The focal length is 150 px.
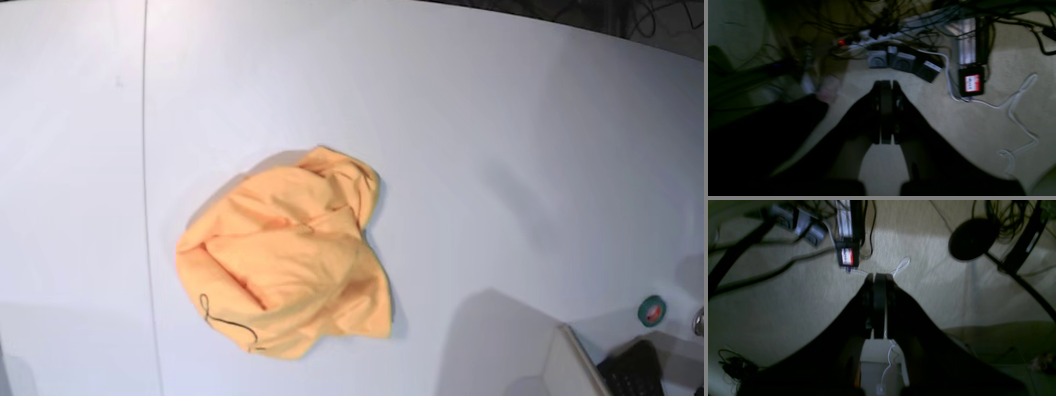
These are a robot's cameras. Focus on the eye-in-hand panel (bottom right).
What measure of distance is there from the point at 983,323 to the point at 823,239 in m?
1.223

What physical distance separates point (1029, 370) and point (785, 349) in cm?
228.3

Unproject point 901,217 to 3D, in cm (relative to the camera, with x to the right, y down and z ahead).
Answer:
(8.4, -37.0, 68.0)

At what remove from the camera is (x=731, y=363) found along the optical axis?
1.502m

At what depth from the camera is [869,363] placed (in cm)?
149.6

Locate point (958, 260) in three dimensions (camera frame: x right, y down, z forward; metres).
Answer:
(0.409, -0.204, 0.800)

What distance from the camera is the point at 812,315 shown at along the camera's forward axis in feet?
3.742

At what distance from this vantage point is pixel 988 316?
3.460 ft

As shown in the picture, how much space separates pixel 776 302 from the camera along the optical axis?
1.070 meters

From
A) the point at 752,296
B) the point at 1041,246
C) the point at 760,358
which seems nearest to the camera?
the point at 1041,246

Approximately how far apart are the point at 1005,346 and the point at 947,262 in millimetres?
1039

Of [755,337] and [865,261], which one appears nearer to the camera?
[865,261]

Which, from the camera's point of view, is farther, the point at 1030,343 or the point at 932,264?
the point at 1030,343

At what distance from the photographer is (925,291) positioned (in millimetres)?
925

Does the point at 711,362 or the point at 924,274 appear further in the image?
the point at 711,362

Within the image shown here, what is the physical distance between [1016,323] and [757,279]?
1849 millimetres

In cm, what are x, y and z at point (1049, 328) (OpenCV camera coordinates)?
(131.7, 24.2, 114.9)

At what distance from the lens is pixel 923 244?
29.54 inches

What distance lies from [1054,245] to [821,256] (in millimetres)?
1252

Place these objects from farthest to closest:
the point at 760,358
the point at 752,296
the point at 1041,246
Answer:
the point at 760,358 > the point at 752,296 > the point at 1041,246

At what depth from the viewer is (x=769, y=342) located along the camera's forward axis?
133.0cm

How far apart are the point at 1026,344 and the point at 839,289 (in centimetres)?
161.3

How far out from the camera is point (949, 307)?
1.001 meters
